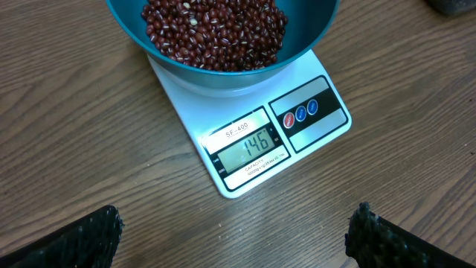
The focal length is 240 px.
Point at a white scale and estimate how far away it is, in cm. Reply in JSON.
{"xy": [260, 125], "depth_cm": 22.8}
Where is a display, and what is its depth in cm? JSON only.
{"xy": [256, 144], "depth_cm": 22.5}
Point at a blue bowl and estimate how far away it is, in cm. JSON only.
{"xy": [311, 13], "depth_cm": 20.3}
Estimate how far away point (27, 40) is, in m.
0.243
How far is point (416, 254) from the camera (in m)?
0.062
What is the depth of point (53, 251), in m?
0.062
